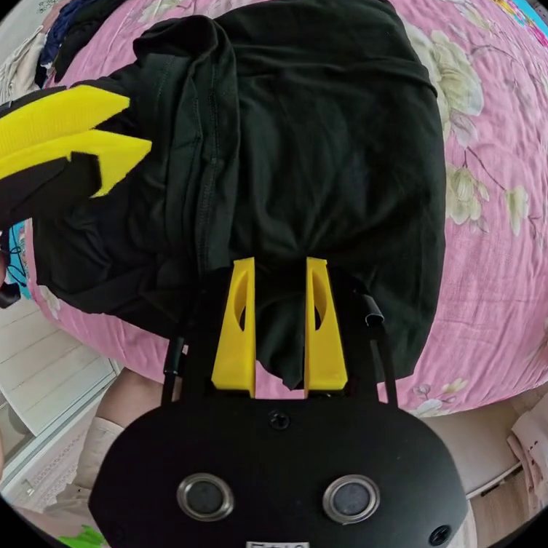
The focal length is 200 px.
> How far does the camera sit from the spot at (292, 92)?
0.14 m
> What's the camera depth reading for the spot at (390, 159)?
0.14 m
> I'd like the distance from the camera to the spot at (149, 369).
0.32 m
> Which is the far one, the spot at (389, 109) or the spot at (148, 282)?
The spot at (148, 282)
